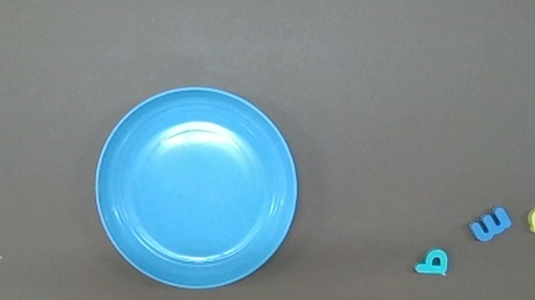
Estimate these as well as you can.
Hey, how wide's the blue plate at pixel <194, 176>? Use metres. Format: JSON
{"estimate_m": 0.198}
